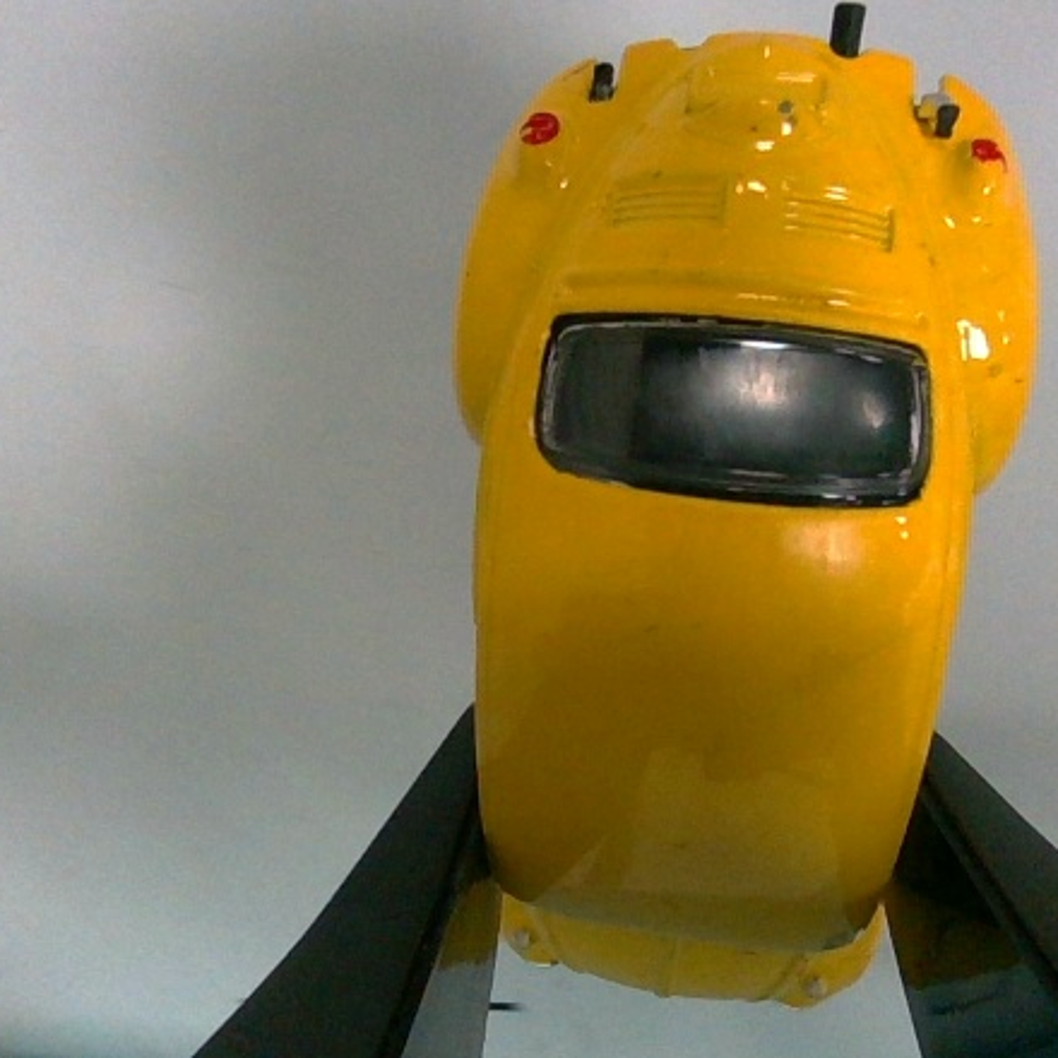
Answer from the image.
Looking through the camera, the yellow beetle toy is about 7 centimetres away.
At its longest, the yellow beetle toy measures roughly 8 centimetres.
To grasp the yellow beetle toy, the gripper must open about 3 centimetres.
